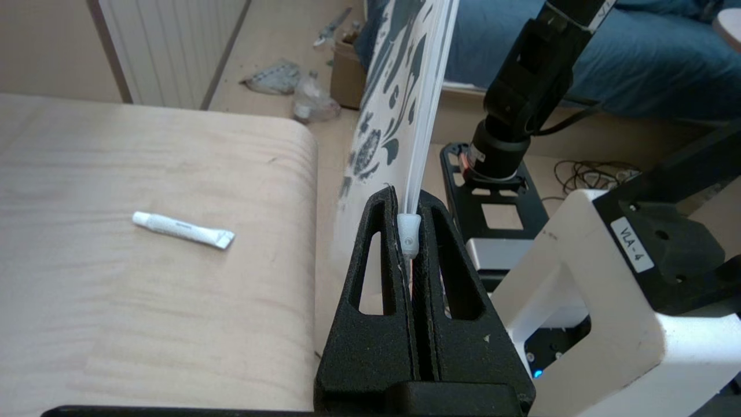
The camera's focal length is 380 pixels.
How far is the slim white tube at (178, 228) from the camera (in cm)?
28.4
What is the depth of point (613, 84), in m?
1.354
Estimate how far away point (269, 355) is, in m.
0.240
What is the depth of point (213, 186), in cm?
32.3
